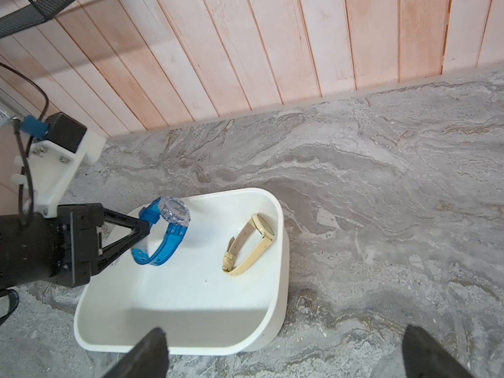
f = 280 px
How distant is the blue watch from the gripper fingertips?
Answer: 27.4 centimeters
